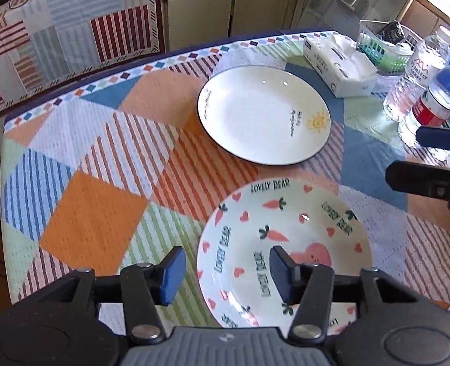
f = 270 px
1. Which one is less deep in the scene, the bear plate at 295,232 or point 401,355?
point 401,355
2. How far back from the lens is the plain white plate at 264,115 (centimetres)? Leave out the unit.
41.9
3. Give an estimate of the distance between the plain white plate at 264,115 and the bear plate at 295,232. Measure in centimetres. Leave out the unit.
19.8
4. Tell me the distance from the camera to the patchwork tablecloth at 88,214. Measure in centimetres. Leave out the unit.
33.1
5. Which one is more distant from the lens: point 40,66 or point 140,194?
point 40,66
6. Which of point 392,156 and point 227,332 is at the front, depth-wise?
point 227,332
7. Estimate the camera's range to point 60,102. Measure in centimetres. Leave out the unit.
42.6
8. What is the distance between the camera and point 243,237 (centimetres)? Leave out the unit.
30.4
